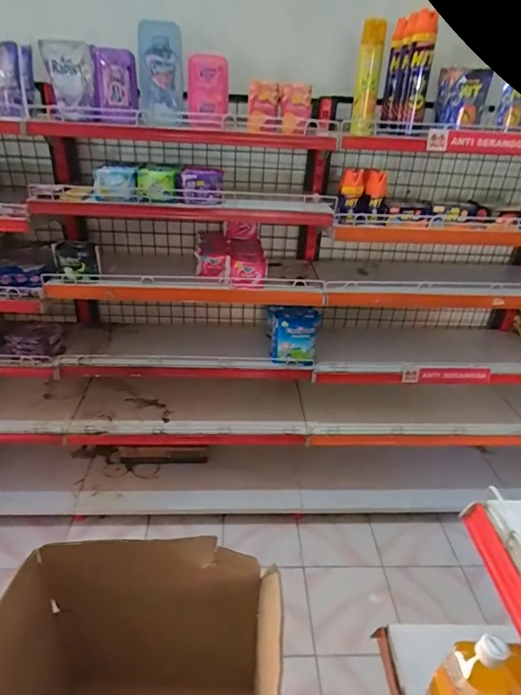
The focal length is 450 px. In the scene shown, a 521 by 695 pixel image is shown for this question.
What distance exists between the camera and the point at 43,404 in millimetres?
1713

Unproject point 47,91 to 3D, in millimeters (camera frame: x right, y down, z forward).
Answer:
(-625, -750, 1319)

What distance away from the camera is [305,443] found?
164.3cm

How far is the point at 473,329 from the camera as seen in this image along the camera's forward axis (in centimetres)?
193.5

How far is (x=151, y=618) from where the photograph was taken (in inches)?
33.81

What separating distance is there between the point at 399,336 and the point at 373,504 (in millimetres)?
712

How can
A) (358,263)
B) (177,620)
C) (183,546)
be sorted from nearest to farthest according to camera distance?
1. (183,546)
2. (177,620)
3. (358,263)

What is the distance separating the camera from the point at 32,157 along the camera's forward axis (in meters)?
1.493

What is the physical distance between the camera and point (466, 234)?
136.9 centimetres

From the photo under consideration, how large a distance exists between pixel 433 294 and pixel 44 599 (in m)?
1.287

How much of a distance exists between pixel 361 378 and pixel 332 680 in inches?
36.87

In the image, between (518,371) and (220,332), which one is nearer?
(518,371)

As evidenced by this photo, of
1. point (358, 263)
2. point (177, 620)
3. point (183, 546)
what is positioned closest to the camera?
point (183, 546)

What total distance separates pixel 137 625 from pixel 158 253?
125.6cm

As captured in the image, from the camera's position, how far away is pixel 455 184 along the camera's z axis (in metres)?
1.615

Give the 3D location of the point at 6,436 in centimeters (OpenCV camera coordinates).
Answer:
(-89.3, 31.3, 158.1)

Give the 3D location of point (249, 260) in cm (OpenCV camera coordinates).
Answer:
(-3.4, -26.9, 138.3)

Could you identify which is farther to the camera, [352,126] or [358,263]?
[358,263]

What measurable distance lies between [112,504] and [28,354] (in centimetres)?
66.4

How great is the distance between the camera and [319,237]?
1.643 m

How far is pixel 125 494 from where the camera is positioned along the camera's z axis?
1.784 meters

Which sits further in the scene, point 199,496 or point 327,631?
point 199,496

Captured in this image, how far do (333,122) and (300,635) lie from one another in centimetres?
164.4
